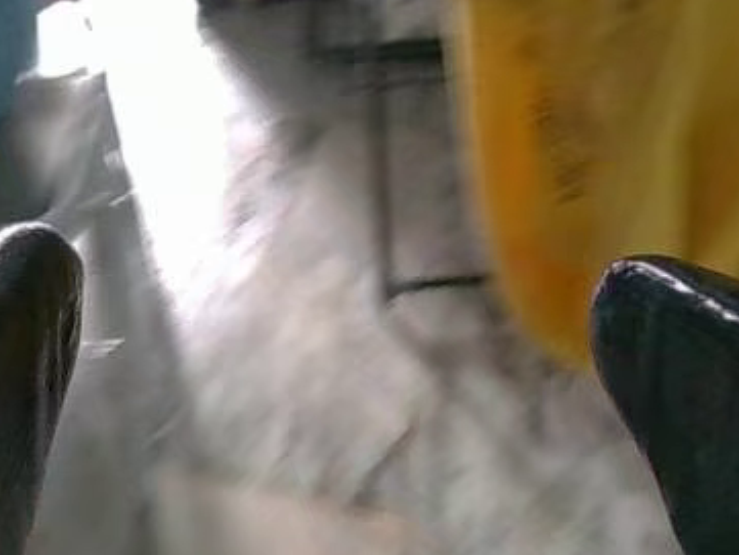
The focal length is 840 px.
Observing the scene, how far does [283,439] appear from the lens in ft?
3.34

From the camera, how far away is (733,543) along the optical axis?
0.263 feet

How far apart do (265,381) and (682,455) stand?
3.359ft

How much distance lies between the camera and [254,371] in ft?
3.62

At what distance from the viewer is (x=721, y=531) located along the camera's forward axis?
82 mm

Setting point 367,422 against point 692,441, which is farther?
point 367,422

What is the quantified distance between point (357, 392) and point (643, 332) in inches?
39.33

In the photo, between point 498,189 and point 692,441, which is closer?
point 692,441

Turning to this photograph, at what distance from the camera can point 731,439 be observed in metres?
0.08

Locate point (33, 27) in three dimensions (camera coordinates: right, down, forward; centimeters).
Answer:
(-35.6, -26.5, 82.9)

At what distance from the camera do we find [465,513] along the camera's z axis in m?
0.95

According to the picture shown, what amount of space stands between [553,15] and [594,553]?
0.58 metres

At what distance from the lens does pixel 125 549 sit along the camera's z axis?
89.1 centimetres

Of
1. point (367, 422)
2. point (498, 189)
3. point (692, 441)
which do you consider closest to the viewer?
point (692, 441)

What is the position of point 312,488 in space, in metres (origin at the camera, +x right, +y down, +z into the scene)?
(-0.069, 0.242, 0.966)

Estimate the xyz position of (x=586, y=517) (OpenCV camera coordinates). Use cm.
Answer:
(23.7, 26.4, 95.6)

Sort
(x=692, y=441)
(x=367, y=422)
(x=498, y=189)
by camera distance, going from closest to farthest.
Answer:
(x=692, y=441) < (x=498, y=189) < (x=367, y=422)

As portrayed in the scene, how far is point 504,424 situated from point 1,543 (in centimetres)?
100.8

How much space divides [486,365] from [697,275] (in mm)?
1053

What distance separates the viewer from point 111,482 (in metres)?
0.95

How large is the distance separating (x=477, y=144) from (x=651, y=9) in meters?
0.20

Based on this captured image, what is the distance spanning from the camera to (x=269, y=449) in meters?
1.01
